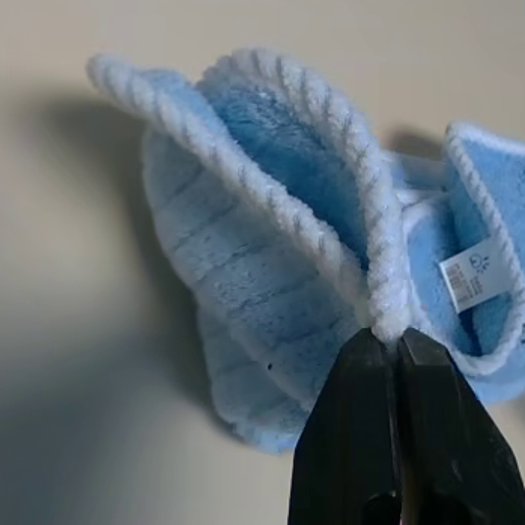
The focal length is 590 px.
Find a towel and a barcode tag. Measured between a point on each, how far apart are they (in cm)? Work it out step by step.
Towel: pixel (306, 235), depth ≈ 12.4 cm
Barcode tag: pixel (476, 276), depth ≈ 23.7 cm
Gap across the image ≈ 6.4 cm
Depth gap = 23.7 − 12.4 = 11.3 cm
Straight-line distance = √(gap across the image² + depth gap²) = √(6.4² + 11.3²) = 13.0 cm
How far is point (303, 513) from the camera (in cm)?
7.4
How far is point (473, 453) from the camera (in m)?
0.081
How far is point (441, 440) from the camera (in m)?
0.082
